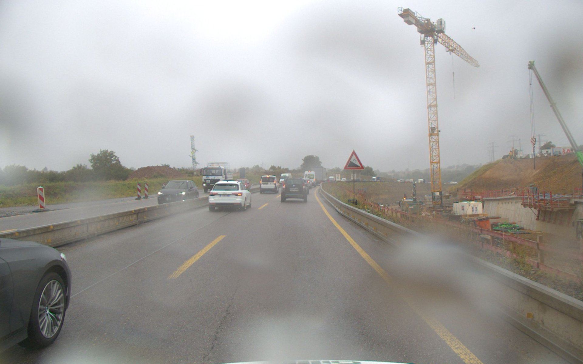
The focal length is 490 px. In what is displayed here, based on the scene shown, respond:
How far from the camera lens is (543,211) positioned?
67.2m

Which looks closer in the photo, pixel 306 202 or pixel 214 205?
pixel 214 205

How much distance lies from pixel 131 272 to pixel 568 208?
60652 millimetres

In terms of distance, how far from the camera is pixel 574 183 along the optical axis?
6912 cm

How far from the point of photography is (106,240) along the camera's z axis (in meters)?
12.4

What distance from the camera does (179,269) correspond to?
832 cm

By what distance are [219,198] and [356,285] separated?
1609 centimetres

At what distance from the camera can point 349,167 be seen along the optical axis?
88.6 ft

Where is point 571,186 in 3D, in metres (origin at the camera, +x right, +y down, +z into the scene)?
(38.40, 1.02, 68.54)

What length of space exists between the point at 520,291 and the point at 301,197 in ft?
93.2

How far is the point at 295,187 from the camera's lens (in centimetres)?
3271

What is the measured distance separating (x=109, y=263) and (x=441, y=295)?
5.80 metres

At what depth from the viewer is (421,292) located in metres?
6.79

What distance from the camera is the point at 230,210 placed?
22618 mm

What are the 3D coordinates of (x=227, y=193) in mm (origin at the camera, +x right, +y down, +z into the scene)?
(-3163, 635, 22616)

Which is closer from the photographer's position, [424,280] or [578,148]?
[424,280]

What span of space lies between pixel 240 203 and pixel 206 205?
1603mm

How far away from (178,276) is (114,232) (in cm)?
521

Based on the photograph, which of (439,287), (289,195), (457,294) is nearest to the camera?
(457,294)

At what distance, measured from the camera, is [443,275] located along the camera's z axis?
25.6 ft

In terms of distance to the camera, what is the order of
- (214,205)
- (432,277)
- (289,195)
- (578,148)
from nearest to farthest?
(432,277) < (214,205) < (289,195) < (578,148)

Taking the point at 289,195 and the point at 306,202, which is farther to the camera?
the point at 289,195

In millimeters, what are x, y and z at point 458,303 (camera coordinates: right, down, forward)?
(2067, 1506, 6238)
